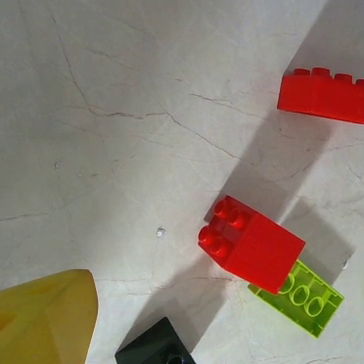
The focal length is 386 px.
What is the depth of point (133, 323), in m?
0.197
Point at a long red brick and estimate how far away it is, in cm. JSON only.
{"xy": [340, 98], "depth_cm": 19.8}
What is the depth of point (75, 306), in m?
0.082
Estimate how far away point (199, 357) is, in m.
0.218
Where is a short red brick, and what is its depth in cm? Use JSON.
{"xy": [251, 245], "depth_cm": 18.6}
